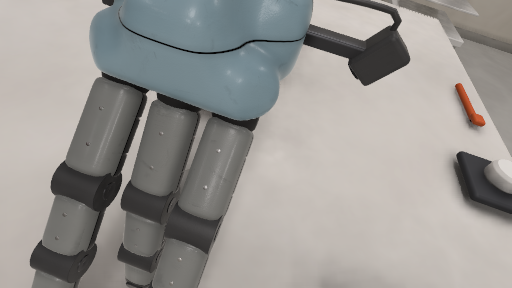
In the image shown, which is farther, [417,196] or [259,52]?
[417,196]

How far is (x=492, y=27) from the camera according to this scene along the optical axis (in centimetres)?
326.1

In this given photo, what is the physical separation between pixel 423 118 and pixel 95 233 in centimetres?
46.5

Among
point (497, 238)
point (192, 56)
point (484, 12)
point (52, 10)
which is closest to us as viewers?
point (192, 56)

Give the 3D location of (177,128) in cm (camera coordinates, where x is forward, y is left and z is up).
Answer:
(13.7, 3.9, 0.8)

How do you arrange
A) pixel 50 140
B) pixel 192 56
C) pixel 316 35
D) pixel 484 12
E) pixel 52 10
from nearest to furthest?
pixel 192 56
pixel 316 35
pixel 50 140
pixel 52 10
pixel 484 12

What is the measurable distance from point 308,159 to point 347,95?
0.559ft

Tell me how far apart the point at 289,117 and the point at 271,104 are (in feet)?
0.813

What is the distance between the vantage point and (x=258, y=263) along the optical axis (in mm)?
233

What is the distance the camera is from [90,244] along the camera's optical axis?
14.7cm

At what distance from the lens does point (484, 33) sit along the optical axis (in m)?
3.322

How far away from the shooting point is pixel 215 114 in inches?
5.36

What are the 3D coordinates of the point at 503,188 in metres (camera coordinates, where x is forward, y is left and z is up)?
(0.326, -0.288, -0.052)

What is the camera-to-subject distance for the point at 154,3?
0.100 m

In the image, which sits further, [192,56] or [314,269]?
[314,269]

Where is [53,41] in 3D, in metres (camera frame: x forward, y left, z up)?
(0.382, 0.277, 0.140)

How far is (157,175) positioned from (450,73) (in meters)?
0.658

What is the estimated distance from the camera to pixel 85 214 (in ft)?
0.452

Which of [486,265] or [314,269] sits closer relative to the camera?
[314,269]

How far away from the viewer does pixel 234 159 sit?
132 mm

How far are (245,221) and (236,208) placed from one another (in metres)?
0.015

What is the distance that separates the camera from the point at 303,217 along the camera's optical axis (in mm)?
272
